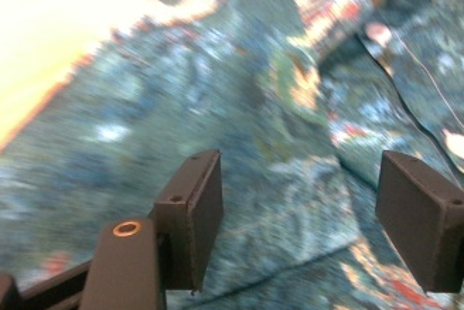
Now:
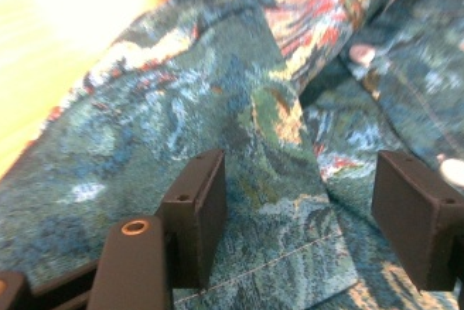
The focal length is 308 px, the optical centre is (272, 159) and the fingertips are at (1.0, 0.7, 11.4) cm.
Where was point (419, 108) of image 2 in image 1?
[431, 87]
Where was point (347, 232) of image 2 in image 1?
[353, 195]
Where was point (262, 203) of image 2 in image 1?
[274, 161]
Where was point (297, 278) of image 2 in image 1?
[302, 231]
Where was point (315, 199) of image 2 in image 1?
[324, 161]
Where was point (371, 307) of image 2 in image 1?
[370, 263]
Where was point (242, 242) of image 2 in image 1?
[251, 196]
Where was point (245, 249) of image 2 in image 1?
[254, 202]
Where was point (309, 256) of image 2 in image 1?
[314, 213]
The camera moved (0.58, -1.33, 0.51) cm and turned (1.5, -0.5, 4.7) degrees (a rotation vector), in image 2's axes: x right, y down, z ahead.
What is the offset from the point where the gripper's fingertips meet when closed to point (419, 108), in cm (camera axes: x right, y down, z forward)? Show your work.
Same point in image 1: (431, 87)
Lens distortion: small
Corrected for the turn = (431, 87) rotated by (-1.5, 0.5, -4.7) degrees = (427, 82)
Parallax in y = 82 - 108 = -26 px
Pixels from centre = 82 - 159 = -77 px
Depth = (focal length × move down - pixels from centre × move ahead) / parallax = (308 × (-1.33) - (-77) × 0.51) / (-26) = (-409.64 - (-39.27)) / (-26) = -370.37 / (-26) = 14.2 cm
Right of the camera = (x - centre x) × depth / focal length = (419 - 272) × 14.2 / 308 = 6.8 cm
Down from the camera = (y - centre y) × depth / focal length = (108 - 159) × 14.2 / 308 = -2.4 cm
Offset = (right, down, depth) - fingertips = (6.8, -2.4, 14.2) - (1.0, 0.7, 11.4) = (5.8, -3.1, 2.8) cm
Between the fingers? no
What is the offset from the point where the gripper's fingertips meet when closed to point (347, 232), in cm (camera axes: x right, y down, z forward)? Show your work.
Same point in image 1: (353, 195)
Lens distortion: small
Corrected for the turn = (353, 195) rotated by (-1.5, 0.5, -4.7) degrees = (359, 196)
Parallax in y = 196 - 232 = -36 px
Pixels from centre = 196 - 159 = 37 px
Depth = (focal length × move down - pixels from centre × move ahead) / parallax = (308 × (-1.33) - 37 × 0.51) / (-36) = (-409.64 - 18.87) / (-36) = -428.51 / (-36) = 11.9 cm
Right of the camera = (x - centre x) × depth / focal length = (347 - 272) × 11.9 / 308 = 2.9 cm
Down from the camera = (y - centre y) × depth / focal length = (232 - 159) × 11.9 / 308 = 2.8 cm
Offset = (right, down, depth) - fingertips = (2.9, 2.8, 11.9) - (1.0, 0.7, 11.4) = (1.9, 2.1, 0.5) cm
Between the fingers? no
